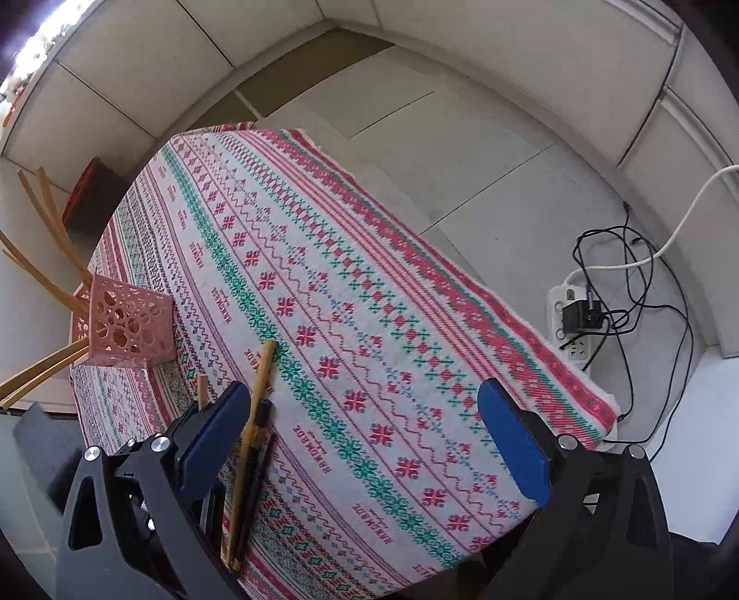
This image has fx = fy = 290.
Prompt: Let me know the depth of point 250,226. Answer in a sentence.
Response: The distance from the camera to point 250,226 is 23 cm.

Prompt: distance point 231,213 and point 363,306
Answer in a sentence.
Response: distance from point 231,213 to point 363,306 is roughly 17 cm

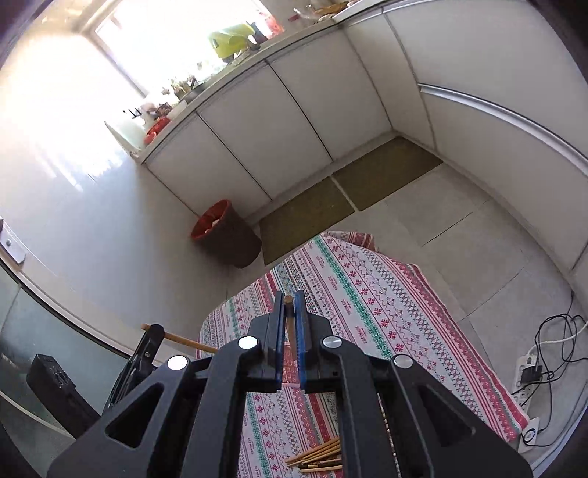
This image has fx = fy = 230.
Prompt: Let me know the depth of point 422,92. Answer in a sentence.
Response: The distance from the camera to point 422,92 is 57 cm.

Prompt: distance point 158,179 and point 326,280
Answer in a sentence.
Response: distance from point 158,179 to point 326,280 is roughly 103 cm

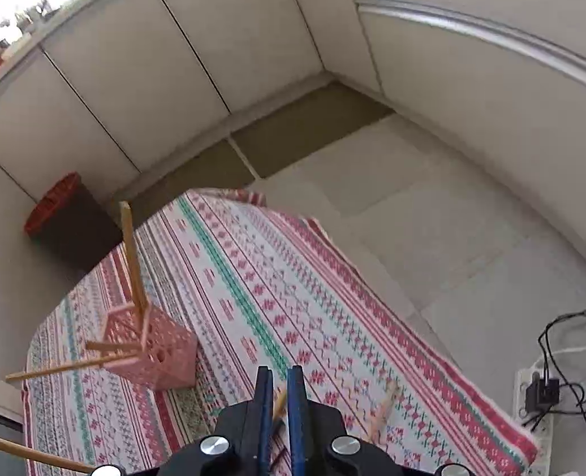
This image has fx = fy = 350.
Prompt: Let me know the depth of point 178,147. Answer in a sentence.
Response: The distance from the camera to point 178,147 is 122 cm.

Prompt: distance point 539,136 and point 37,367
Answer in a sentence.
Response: distance from point 539,136 to point 37,367 is roughly 101 cm

